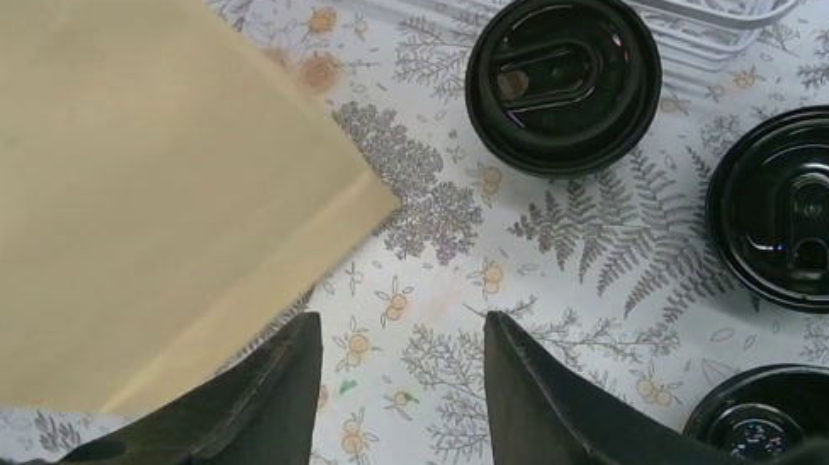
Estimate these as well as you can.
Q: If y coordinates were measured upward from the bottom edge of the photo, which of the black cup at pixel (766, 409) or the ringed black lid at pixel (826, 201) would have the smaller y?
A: The black cup
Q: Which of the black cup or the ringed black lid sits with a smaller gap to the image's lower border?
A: The black cup
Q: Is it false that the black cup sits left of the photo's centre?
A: Yes
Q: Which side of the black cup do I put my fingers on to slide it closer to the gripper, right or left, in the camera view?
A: Right
